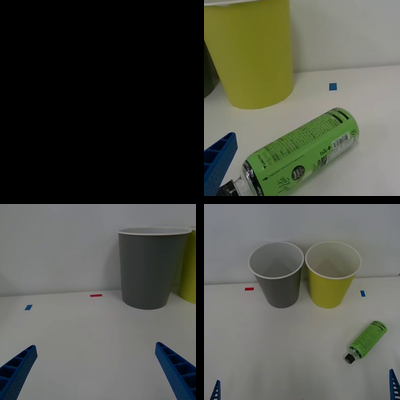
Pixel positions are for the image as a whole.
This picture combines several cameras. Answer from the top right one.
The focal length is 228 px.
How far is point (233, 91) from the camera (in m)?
0.491
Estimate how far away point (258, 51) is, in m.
0.446
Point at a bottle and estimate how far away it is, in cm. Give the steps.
Position in the image: (298, 158)
Edges: (272, 142), (299, 182)
Apparent size = √((299 − 272)² + (182 − 142)²) = 48 px
Physical size ≈ 6.2 cm
Distance from the camera = focal length × physical size / apparent size = 228 × 6.2 / 48 = 29.5 cm
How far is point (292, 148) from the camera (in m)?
0.293
